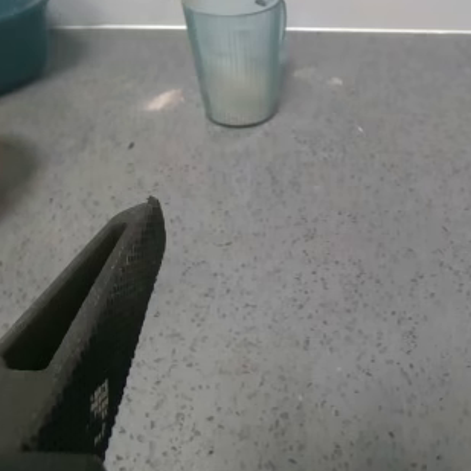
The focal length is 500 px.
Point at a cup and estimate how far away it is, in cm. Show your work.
Pixel: (232, 78)
Endpoints: (193, 61), (284, 43)
Apparent span = √((284 − 193)² + (61 − 43)²) = 93 px
Physical span ≈ 8.2 cm
Depth = focal length × physical span ÷ apparent span = 500 × 8.2 ÷ 93 = 44.1 cm
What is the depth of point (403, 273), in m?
0.347
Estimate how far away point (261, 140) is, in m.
0.457
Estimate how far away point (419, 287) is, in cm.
33.8
